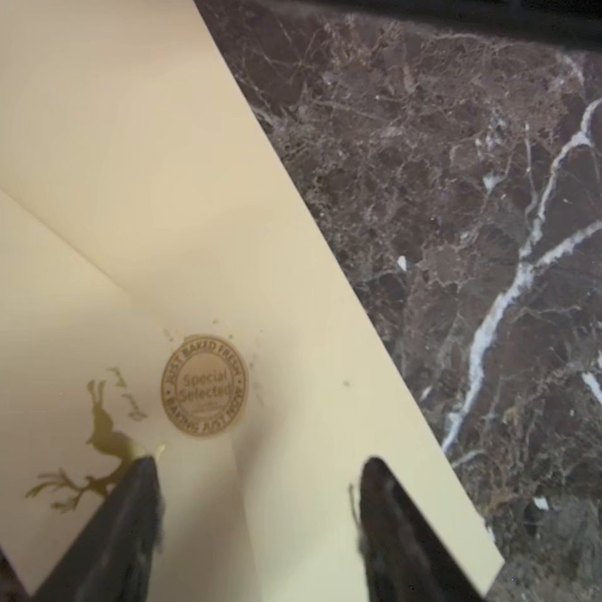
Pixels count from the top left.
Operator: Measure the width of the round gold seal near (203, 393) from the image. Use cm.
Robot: 2.4 centimeters
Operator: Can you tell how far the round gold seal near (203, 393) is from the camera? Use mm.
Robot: 114 millimeters
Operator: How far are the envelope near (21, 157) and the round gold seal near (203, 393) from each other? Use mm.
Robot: 73 millimeters
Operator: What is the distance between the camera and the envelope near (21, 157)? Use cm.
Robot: 10.7 centimeters
